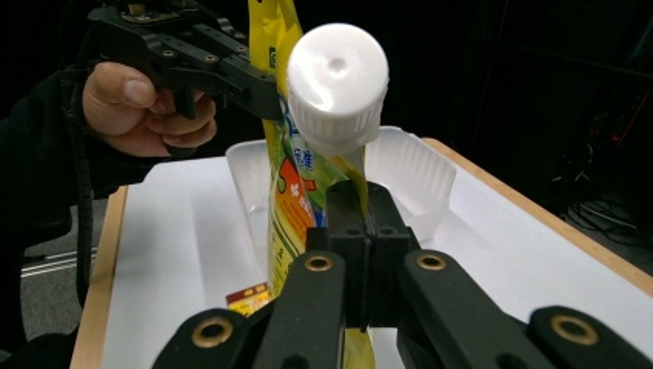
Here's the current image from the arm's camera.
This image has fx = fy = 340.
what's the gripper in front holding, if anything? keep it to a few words A yellow pouch with a white cap
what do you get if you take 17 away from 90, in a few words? It's 73
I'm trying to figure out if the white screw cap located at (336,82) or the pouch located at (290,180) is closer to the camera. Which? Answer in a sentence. Depth-wise, of the white screw cap located at (336,82) and the pouch located at (290,180), the nearer is the white screw cap.
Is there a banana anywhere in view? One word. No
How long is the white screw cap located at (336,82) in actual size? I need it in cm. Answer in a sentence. Judging from the image, the white screw cap located at (336,82) is about 3.5 cm long.
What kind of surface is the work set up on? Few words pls White tabletop with wooden edges
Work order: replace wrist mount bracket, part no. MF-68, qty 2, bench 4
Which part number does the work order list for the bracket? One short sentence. The bracket's part number is MF-68.
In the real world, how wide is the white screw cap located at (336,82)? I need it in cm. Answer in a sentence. Side to side, the width of the white screw cap located at (336,82) is about 2.5 cm.
